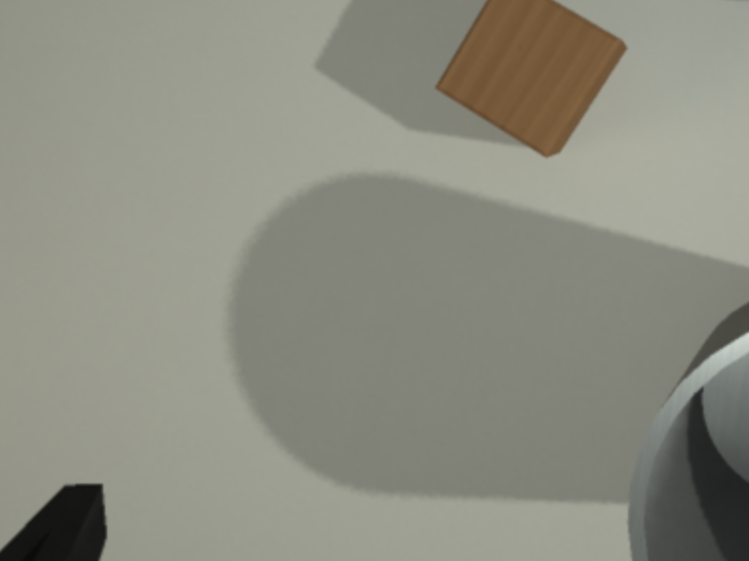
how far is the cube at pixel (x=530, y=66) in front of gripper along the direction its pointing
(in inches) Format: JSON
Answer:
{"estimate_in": 5.9}
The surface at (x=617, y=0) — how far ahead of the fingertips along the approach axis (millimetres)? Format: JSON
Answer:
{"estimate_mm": 180}
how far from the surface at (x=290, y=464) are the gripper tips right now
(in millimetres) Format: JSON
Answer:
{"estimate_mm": 215}
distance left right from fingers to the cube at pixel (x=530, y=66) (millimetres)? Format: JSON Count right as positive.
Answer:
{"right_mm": 33}
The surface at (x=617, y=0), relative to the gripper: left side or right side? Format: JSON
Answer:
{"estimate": "right"}
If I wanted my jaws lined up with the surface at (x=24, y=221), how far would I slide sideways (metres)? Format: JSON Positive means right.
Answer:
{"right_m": -0.123}
